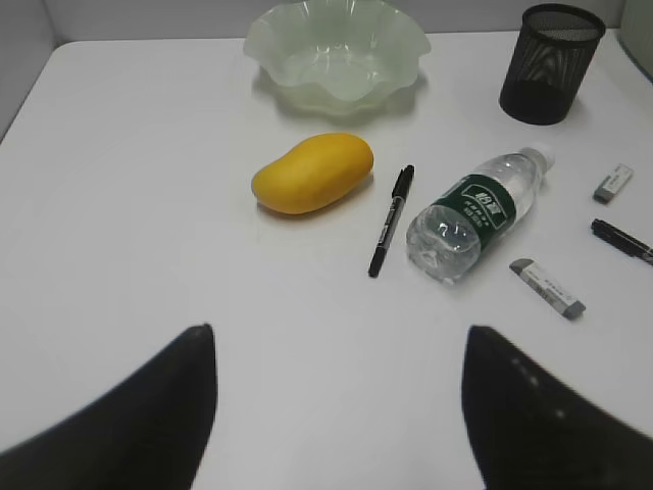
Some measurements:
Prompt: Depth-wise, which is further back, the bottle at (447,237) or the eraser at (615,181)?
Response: I'd go with the eraser.

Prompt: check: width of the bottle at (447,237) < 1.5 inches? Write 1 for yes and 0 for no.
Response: 0

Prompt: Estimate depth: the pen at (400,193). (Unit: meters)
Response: I'd say 0.477 meters.

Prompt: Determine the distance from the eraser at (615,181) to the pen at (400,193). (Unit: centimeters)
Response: 20.6 centimeters or so.

